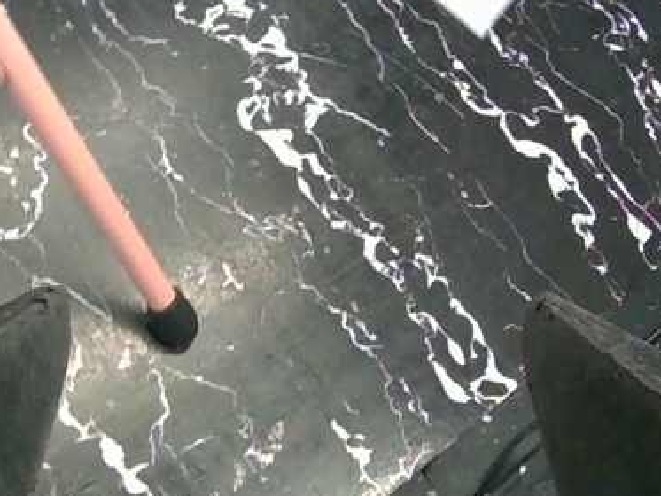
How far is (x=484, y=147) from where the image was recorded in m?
0.475

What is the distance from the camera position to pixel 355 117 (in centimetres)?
45.1

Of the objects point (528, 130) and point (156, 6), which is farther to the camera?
point (528, 130)

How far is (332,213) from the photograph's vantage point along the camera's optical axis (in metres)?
0.421

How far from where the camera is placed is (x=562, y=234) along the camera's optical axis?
47.1 cm

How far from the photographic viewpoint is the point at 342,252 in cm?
41.5

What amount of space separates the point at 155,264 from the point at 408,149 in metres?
0.185

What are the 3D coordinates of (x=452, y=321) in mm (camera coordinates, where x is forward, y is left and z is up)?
(422, -66, -40)

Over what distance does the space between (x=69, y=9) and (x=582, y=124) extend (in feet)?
1.081

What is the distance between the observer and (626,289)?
1.550 ft

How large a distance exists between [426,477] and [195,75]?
247 millimetres

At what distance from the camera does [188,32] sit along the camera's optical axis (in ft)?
1.421

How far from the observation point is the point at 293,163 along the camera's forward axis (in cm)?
42.5

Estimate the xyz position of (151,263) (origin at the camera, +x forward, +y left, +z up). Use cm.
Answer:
(33.0, 7.8, -0.6)

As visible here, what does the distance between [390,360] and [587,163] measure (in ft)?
0.661

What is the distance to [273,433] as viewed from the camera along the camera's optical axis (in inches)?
14.46

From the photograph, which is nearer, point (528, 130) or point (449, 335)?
point (449, 335)

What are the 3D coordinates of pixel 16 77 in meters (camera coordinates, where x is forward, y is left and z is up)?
(0.258, 0.108, 0.059)

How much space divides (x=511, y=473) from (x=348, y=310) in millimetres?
120

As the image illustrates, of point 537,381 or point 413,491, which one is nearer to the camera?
point 537,381

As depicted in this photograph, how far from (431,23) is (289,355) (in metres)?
0.246

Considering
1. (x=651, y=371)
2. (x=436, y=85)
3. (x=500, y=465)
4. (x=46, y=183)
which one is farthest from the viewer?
(x=436, y=85)

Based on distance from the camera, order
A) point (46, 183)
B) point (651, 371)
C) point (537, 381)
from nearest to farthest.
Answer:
point (651, 371), point (537, 381), point (46, 183)
